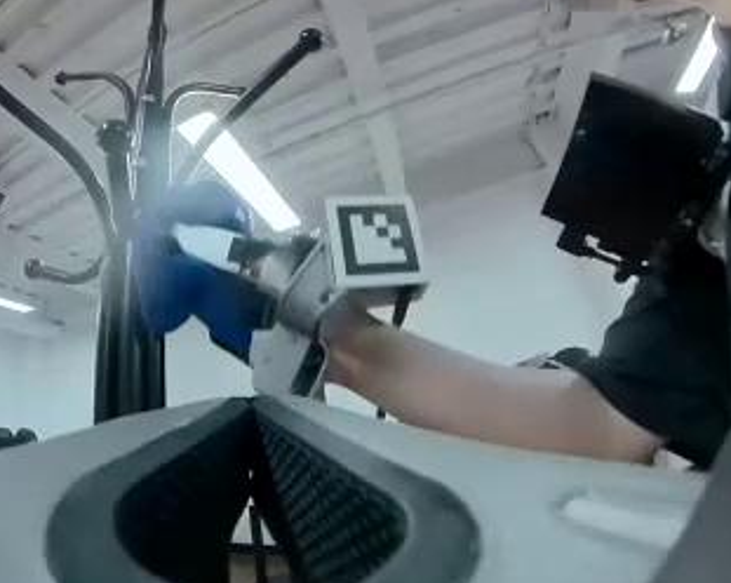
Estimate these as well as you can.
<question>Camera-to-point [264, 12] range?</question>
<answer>1.4 meters</answer>
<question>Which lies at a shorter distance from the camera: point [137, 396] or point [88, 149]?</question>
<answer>point [137, 396]</answer>
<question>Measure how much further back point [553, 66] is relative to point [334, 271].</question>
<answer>2.3 meters</answer>
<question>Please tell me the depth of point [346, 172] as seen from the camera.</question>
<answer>3.1 meters</answer>
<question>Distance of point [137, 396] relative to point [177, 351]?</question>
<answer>3.6 meters</answer>
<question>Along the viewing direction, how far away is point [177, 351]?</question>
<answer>3.3 meters</answer>
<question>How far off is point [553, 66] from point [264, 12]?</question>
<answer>2.3 meters</answer>
